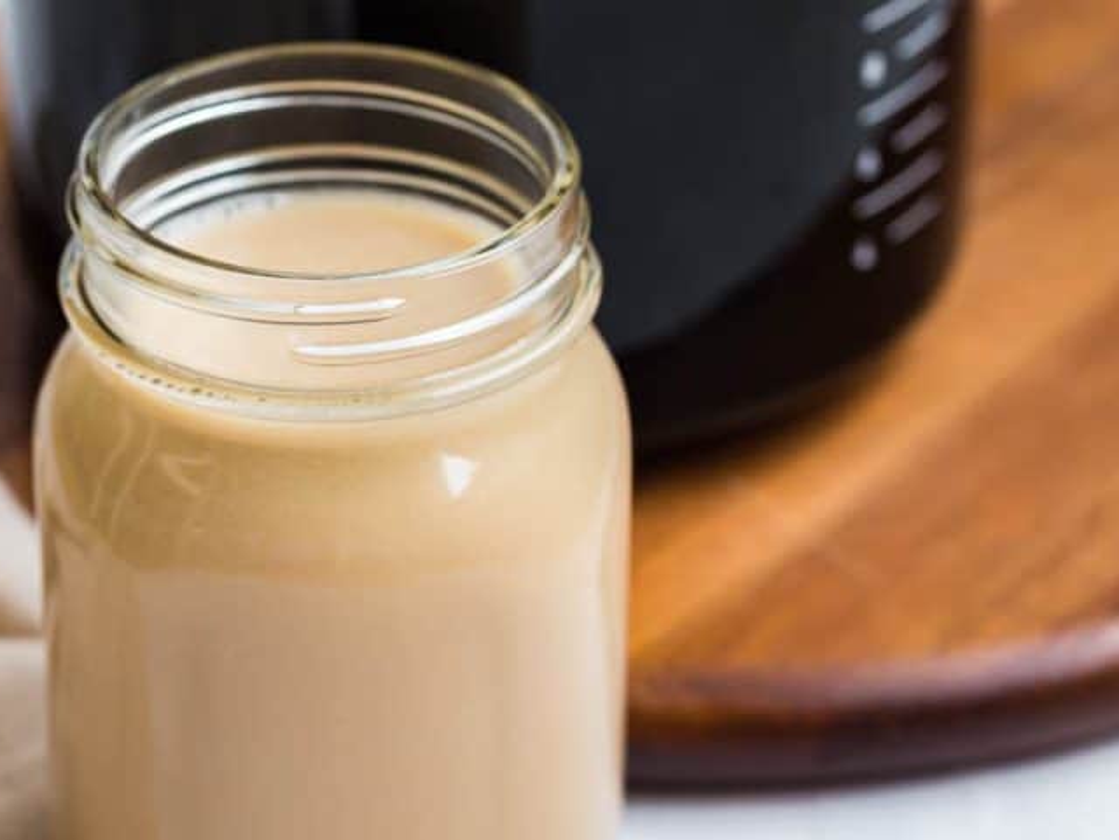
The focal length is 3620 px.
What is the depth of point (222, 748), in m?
0.49
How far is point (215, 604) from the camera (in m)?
0.48
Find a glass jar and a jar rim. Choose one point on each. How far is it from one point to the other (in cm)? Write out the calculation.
Glass jar: pixel (331, 552), depth: about 47.2 cm
Jar rim: pixel (301, 305), depth: about 46.6 cm
Difference in the image plane: about 3.2 cm
Depth difference = 47.2 - 46.6 = 0.6 cm
Straight-line distance = sqrt(difference in the image plane^2 + depth difference^2) = sqrt(3.2^2 + 0.6^2) = 3.3 cm
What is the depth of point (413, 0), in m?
0.55
